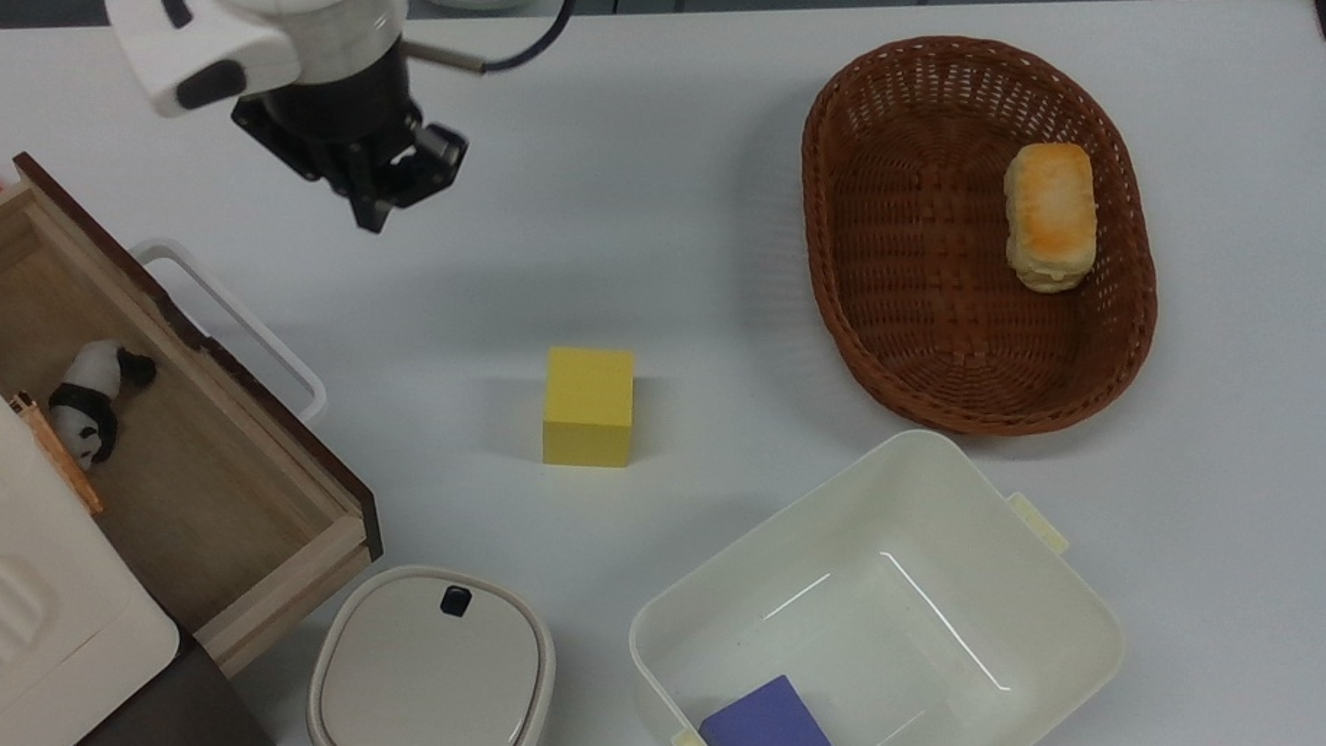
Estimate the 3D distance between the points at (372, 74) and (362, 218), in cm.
16.1
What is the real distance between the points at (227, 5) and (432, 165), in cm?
15.7
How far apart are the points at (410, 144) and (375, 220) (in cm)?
10.3
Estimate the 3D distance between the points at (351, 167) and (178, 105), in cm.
13.3
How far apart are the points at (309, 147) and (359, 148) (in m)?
0.037
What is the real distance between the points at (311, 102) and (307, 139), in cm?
3.3
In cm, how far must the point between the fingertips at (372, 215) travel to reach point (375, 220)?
1.3
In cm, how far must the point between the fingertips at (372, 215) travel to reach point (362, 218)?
1.5
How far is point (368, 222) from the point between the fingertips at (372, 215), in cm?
1.7
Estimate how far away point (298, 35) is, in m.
0.544
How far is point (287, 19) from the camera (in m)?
0.535
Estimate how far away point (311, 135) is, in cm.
62.5
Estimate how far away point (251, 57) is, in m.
0.551
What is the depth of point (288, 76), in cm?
56.6
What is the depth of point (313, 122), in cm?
61.5
